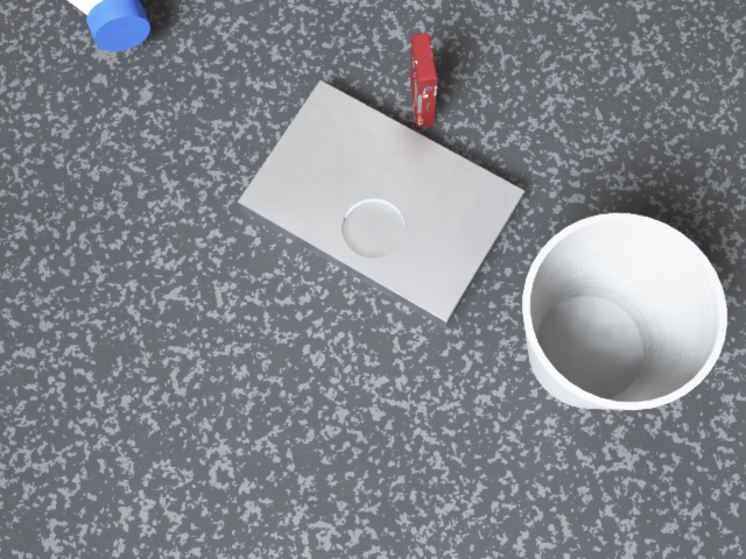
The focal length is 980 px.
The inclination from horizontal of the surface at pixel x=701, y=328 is 81 deg.
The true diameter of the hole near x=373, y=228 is 0.032 meters.
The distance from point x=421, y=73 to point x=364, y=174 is 0.062 meters.
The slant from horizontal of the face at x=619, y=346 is 0 deg.
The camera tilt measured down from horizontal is 74 deg.
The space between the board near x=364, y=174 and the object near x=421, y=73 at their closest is 0.007 meters.
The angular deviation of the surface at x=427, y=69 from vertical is 90 deg.
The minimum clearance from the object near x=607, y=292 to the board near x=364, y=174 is 0.034 meters.
